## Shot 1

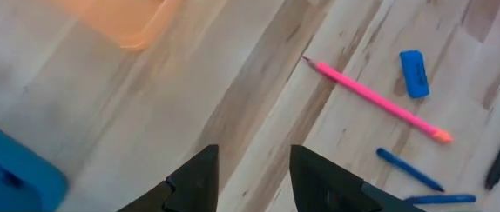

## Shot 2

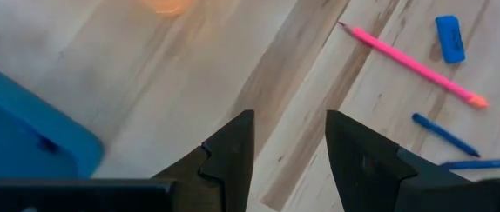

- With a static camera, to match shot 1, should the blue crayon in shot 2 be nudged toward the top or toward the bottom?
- Toward the bottom
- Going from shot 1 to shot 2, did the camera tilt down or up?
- Down
